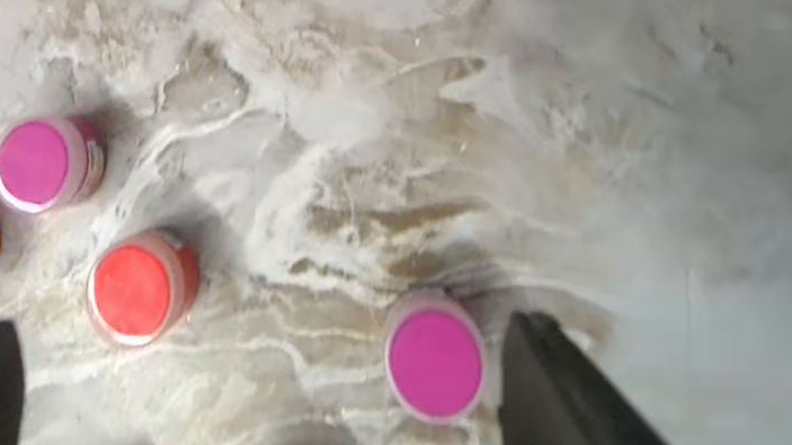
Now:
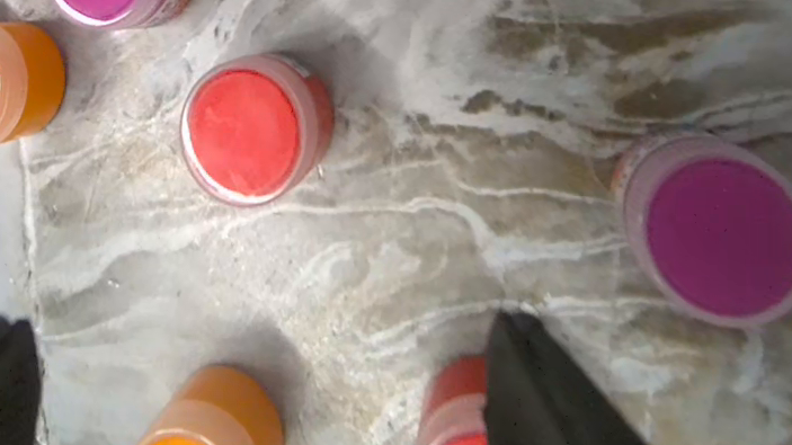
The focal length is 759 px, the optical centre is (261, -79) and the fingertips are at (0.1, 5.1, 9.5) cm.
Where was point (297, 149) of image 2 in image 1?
[170, 303]
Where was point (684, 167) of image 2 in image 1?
[410, 317]
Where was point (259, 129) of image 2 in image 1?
[143, 288]
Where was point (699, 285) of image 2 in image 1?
[425, 401]
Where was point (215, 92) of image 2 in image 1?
[112, 262]
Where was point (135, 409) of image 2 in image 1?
out of view
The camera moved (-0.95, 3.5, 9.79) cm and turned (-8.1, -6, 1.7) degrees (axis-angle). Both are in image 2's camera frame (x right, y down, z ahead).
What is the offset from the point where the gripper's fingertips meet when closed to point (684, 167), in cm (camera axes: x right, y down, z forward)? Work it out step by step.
Match in image 1: (410, 317)
Lens distortion: small
With the camera's turn undone = (410, 317) rotated by (8.1, 6, -1.7) degrees = (493, 192)
Shift in x = 493 - 684 = -191 px
Pixels from centre = 493 - 261 = 232 px
Depth = (focal length * move right - pixels from centre * move ahead) / shift = (759 * (-0.95) - 232 * 9.79) / (-191) = (-721.05 - 2271.28) / (-191) = -2992.33 / (-191) = 15.7 cm
Right of the camera ≈ 8.8 cm
Down from the camera ≈ 4.8 cm
Offset = (right, down, depth) - fingertips = (8.8, 4.8, 15.7) - (0.1, 5.1, 9.5) = (8.7, -0.3, 6.2) cm
Between the fingers? no
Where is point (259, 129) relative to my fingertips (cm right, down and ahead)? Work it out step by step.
Match in image 1: (143, 288)
Lens distortion: small, but non-square pixels can throw off triangulation
Depth ≈ 18.3 cm
Right of the camera ≈ 0.0 cm
Down from the camera ≈ 4.7 cm
Offset = (right, down, depth) - fingertips = (0.0, 4.7, 18.3) - (0.1, 5.1, 9.5) = (-0.1, -0.4, 8.8) cm
Between the fingers? no
